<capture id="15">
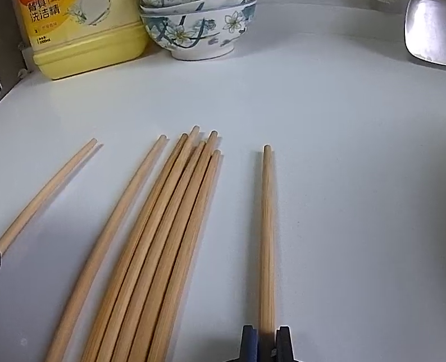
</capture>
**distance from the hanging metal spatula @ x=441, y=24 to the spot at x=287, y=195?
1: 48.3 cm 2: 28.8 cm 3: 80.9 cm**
2

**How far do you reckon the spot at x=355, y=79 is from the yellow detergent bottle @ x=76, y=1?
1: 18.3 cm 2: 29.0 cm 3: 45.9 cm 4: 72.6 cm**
2

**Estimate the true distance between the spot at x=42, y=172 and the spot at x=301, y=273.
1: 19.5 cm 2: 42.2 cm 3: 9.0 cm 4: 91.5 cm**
1

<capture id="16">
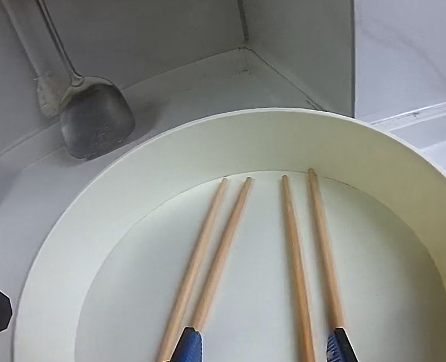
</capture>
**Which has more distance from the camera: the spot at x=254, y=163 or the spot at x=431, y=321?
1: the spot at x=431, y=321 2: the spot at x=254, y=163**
2

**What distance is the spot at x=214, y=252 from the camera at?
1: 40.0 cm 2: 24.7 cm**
2

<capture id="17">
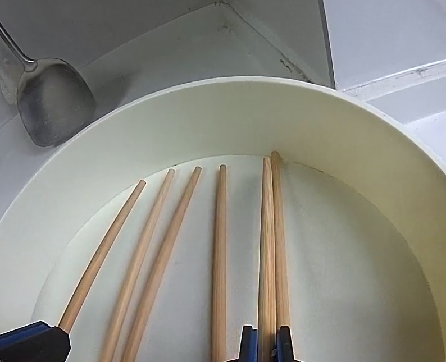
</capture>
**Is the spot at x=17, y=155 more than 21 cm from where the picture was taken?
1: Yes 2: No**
1

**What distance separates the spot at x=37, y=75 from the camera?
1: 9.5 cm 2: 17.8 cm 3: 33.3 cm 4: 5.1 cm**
3

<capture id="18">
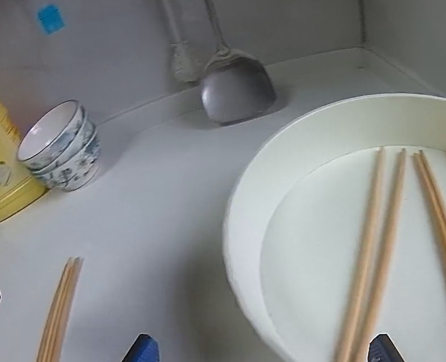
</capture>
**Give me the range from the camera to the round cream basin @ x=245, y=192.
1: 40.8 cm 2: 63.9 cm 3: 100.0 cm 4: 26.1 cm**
4

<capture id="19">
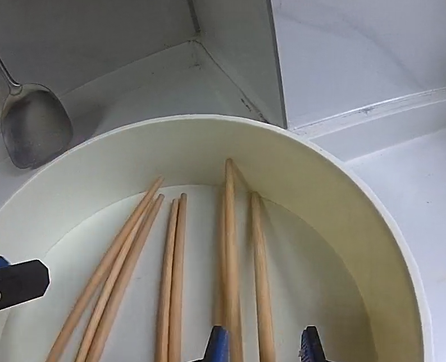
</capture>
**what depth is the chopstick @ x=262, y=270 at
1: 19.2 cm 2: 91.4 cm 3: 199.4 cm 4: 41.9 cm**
1

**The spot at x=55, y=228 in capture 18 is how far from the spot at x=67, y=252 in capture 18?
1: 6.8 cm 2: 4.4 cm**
1

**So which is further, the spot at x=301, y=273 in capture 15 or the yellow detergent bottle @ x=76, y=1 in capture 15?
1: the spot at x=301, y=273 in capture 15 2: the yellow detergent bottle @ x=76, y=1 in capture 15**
2

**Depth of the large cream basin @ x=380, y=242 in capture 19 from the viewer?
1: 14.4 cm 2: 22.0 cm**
1

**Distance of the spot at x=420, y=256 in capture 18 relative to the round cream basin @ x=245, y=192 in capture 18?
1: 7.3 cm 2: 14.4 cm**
2

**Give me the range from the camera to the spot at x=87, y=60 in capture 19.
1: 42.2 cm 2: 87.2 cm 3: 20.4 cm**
1

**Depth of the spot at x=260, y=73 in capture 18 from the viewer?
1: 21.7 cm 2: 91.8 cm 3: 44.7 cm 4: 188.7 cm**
3

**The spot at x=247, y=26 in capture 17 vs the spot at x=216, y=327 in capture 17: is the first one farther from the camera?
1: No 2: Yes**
2

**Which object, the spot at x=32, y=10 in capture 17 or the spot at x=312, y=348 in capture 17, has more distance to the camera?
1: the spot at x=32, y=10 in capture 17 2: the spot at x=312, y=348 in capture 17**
1

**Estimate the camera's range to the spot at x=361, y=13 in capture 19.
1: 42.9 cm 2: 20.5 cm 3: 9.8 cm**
2

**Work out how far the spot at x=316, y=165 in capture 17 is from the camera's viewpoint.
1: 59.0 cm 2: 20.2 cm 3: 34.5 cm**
2

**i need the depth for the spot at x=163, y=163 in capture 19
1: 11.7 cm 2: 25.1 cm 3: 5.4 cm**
2

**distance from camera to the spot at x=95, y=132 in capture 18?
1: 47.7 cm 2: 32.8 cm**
1

